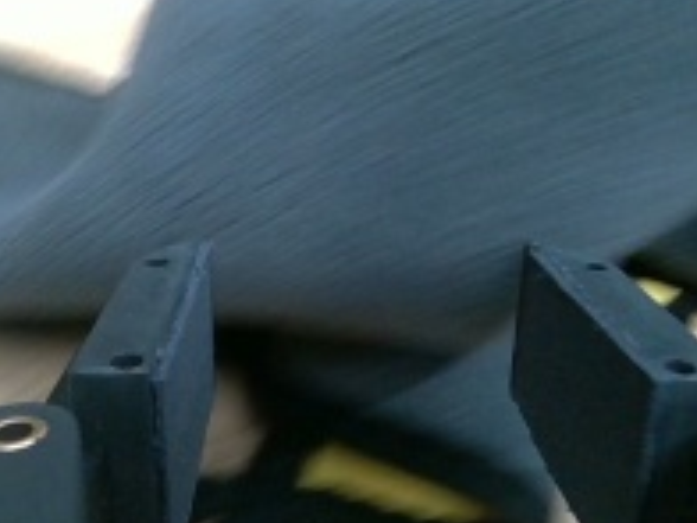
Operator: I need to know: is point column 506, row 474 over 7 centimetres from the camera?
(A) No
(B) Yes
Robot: (B)
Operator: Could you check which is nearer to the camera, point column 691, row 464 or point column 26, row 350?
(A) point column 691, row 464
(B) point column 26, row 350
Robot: (A)
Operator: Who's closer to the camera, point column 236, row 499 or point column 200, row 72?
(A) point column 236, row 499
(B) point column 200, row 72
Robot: (B)
